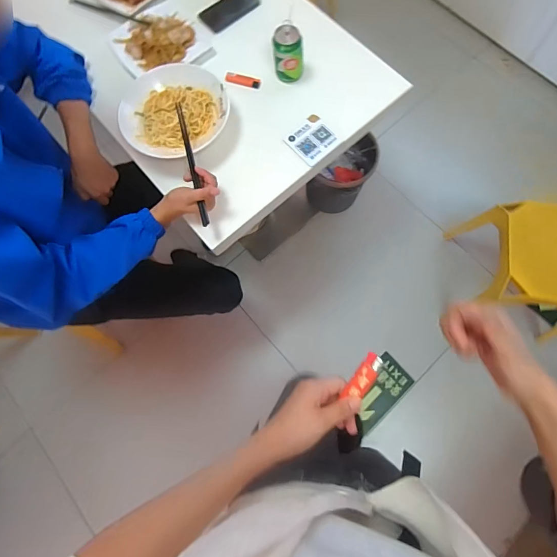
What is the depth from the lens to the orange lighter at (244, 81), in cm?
89.0
